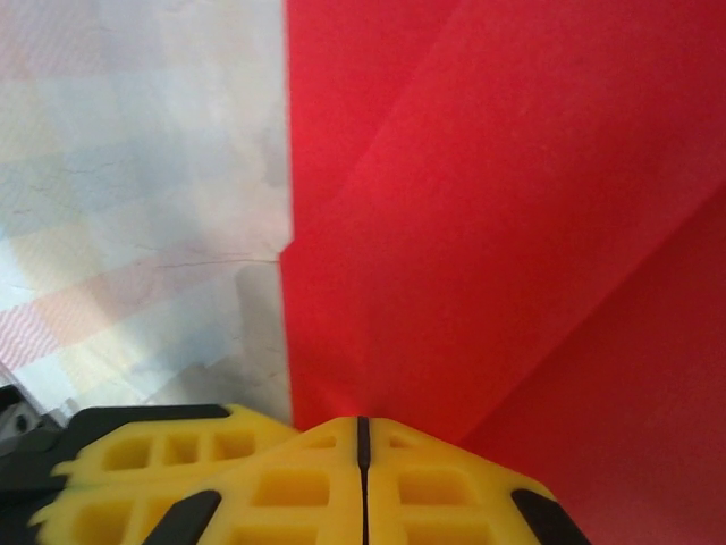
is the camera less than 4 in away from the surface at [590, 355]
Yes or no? Yes.
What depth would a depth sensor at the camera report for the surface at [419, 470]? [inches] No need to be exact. 3 in.
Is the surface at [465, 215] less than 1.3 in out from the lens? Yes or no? No.
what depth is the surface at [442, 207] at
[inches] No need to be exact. 3 in.
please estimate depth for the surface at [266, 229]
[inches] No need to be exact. 4 in.
